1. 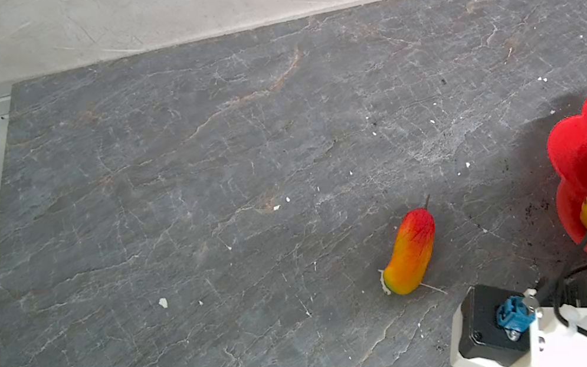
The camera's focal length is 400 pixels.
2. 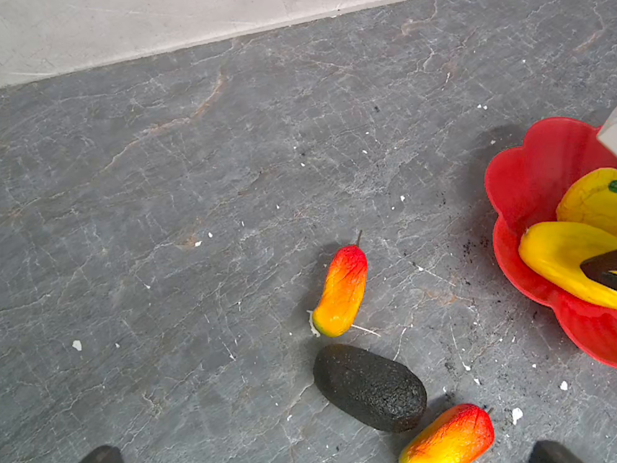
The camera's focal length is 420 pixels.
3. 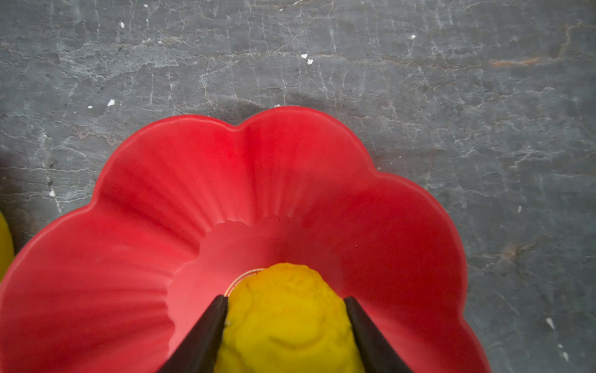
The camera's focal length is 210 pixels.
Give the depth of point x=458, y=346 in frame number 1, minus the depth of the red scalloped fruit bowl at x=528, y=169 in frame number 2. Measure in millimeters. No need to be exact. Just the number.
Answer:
-223
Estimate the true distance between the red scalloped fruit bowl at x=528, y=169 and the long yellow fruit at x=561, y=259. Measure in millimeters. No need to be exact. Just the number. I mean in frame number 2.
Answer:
123
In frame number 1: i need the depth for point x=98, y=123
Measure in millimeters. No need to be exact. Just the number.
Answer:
555
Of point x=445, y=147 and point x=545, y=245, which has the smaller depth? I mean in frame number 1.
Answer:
point x=545, y=245
